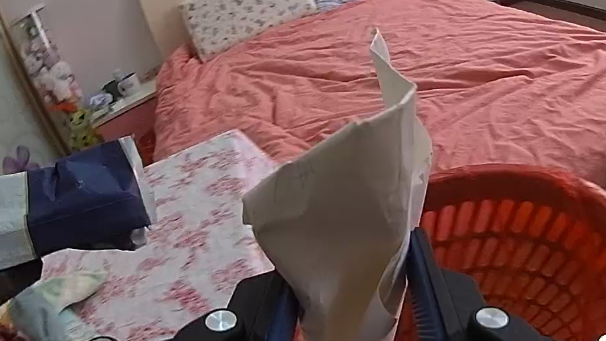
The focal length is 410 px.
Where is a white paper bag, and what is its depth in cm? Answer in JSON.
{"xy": [334, 218], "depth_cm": 9.3}
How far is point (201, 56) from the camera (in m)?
1.91
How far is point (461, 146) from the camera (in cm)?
78.4
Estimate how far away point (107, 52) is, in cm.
200.9
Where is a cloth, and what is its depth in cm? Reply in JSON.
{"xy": [512, 86], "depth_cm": 95.0}
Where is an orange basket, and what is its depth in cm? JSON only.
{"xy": [553, 252], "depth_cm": 34.9}
